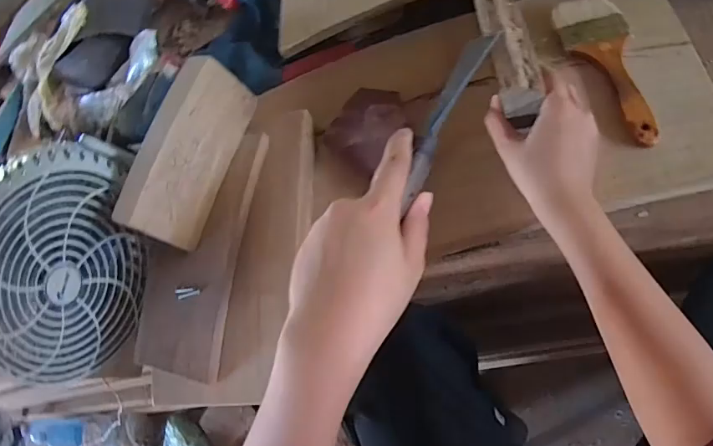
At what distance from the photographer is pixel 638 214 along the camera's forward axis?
42.7 cm

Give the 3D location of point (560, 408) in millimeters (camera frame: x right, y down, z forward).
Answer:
(407, 374, 930)

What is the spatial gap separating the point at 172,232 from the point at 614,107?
16.92 inches

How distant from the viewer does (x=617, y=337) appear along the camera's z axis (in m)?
0.326

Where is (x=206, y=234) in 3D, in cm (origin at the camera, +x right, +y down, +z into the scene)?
(-15.6, 0.5, 51.6)

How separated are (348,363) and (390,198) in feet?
0.342

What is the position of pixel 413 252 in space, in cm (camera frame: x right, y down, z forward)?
(3.7, 1.9, 32.7)

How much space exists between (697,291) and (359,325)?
43.9 cm

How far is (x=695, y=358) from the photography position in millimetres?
281

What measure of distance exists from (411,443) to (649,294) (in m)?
0.294

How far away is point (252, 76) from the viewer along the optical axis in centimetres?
64.5

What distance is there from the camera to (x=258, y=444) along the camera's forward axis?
1.004 ft

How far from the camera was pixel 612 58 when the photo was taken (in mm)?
438

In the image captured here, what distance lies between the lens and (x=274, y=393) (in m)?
0.303

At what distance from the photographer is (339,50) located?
648 mm

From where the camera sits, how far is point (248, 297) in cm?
49.3
